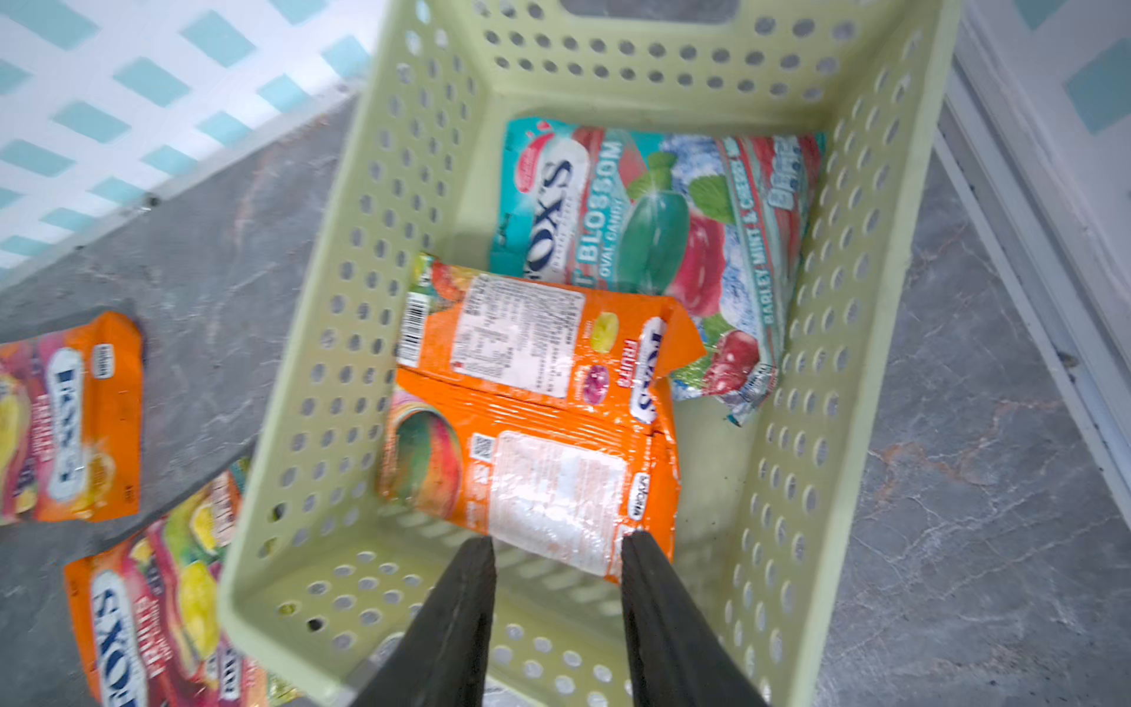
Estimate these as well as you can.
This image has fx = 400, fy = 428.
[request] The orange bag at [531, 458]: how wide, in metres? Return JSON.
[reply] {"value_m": 0.147}
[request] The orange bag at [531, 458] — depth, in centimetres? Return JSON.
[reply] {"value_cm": 19.2}
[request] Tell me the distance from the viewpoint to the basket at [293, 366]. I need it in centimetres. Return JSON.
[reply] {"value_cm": 16.9}
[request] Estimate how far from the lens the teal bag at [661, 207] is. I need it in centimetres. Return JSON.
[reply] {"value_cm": 19.3}
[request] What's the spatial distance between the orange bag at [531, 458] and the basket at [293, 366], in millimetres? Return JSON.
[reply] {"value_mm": 111}
